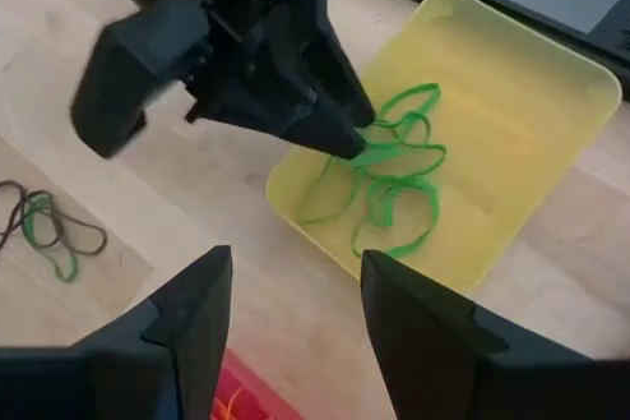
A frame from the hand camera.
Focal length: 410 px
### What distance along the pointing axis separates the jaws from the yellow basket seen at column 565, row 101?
about 17.8 centimeters

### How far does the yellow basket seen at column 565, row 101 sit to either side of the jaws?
right 19.0 centimeters

